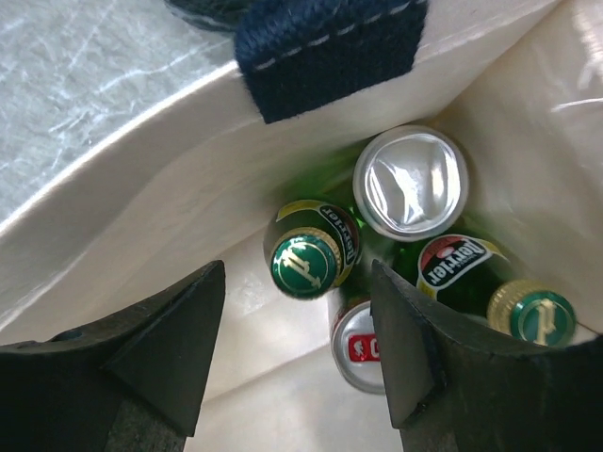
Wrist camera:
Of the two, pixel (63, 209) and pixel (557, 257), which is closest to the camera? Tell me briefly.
Pixel (63, 209) is nearer the lens.
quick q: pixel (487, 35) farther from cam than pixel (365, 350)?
no
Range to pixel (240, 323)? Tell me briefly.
329 millimetres from the camera.
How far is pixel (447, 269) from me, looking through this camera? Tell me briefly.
The depth is 194 millimetres.
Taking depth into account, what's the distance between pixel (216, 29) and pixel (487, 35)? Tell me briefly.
I'd say 234 millimetres.
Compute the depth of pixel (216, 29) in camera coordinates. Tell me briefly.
Depth: 271 millimetres.
